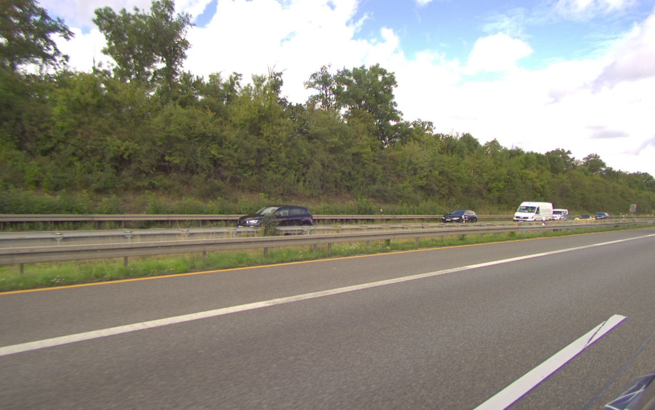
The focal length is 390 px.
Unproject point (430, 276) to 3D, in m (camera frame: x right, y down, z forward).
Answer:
(2.33, 1.56, 9.02)

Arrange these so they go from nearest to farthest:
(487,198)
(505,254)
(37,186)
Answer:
(505,254)
(37,186)
(487,198)

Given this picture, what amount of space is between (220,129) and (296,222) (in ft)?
46.1

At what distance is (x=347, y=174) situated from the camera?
129 ft

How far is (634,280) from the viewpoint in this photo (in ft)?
29.4

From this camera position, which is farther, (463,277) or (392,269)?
(392,269)

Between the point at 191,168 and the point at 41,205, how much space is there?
1072 cm

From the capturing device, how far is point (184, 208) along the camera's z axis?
2369 cm

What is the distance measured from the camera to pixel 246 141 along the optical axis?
32.0 meters

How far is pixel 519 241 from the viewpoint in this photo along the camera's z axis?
2064 cm

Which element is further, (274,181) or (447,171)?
(447,171)

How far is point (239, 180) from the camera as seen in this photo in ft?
100

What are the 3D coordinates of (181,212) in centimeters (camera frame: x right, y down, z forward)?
(-911, 46, 2385)

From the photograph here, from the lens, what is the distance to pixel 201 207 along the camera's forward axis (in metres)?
24.5

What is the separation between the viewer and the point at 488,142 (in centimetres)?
6799

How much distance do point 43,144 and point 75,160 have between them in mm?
1823

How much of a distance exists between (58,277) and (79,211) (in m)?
14.0

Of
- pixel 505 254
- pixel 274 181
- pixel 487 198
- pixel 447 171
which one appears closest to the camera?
pixel 505 254

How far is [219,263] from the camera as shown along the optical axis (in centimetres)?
1026

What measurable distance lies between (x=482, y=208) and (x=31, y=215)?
5218 cm

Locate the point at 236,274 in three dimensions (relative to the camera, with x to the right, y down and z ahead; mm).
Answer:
(-2131, 1560, 9007)

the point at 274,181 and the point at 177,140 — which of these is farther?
the point at 274,181

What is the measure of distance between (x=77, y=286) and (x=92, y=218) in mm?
14531
